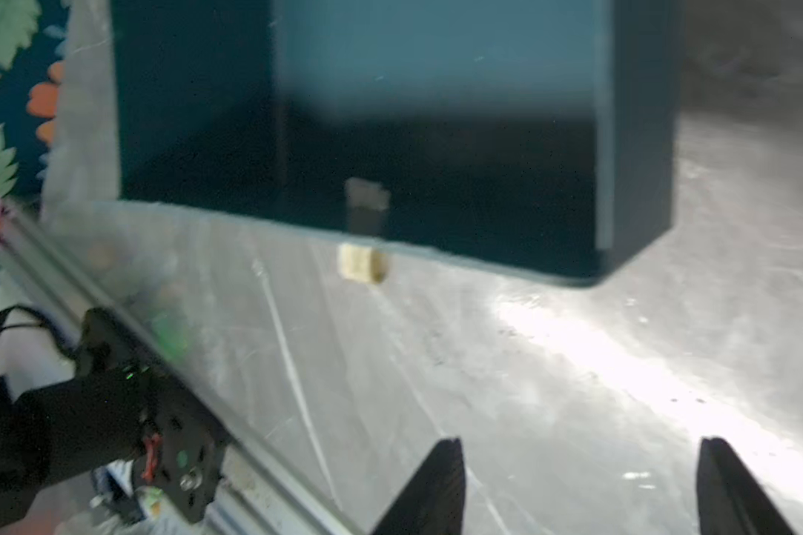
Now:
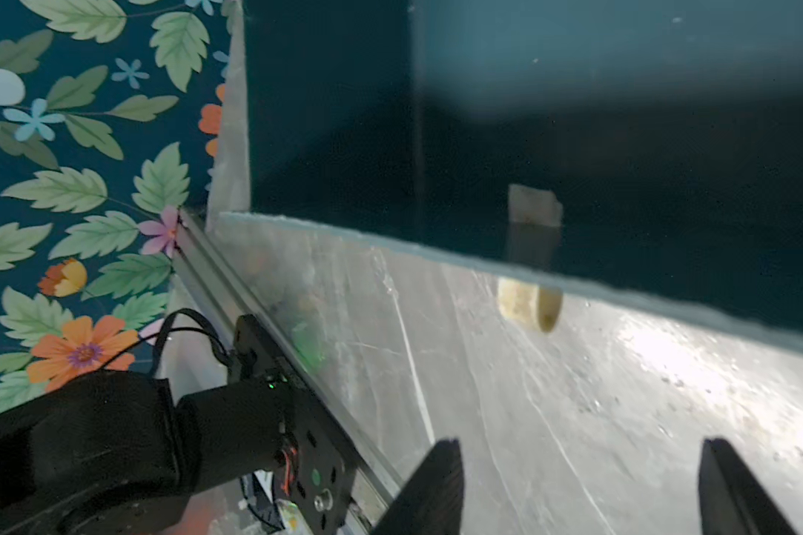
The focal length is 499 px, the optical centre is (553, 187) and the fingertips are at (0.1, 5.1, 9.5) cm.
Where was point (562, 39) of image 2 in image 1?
[403, 62]
